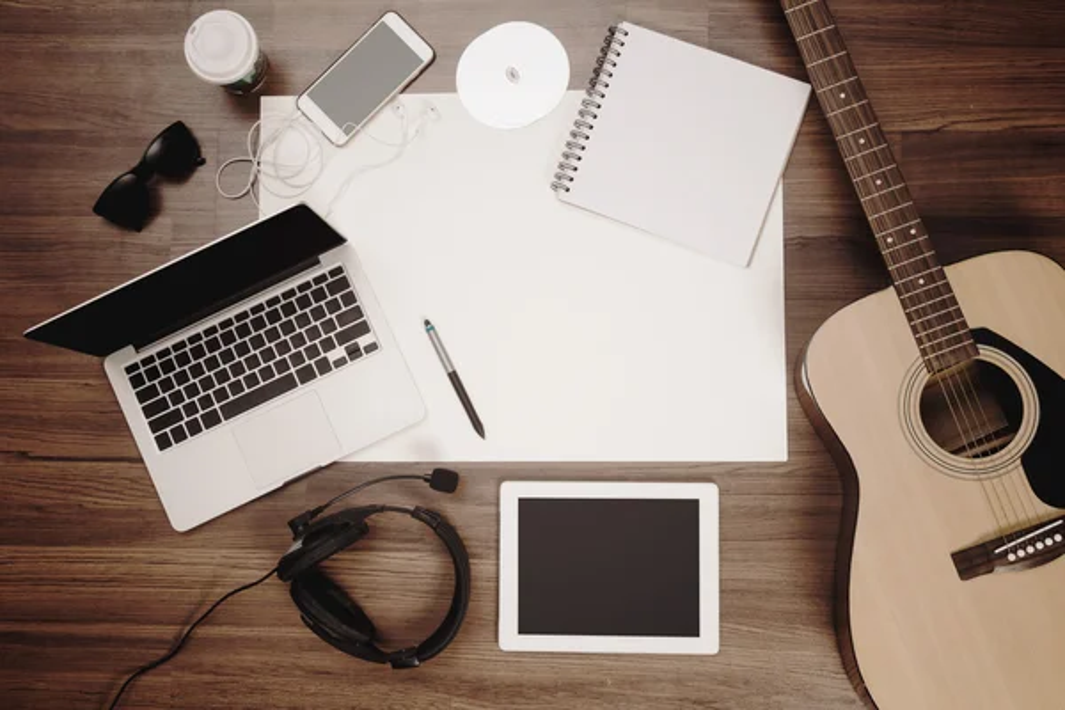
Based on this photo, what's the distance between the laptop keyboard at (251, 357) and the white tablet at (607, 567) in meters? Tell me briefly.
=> Estimated: 0.44 m.
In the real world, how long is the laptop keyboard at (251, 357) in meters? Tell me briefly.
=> around 0.26 m
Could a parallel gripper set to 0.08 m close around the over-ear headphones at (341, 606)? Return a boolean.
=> False
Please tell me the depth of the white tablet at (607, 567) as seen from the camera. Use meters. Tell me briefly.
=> Somewhere near 1.32 m.
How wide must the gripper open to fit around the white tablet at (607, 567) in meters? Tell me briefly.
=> About 0.23 m, judging by the image.
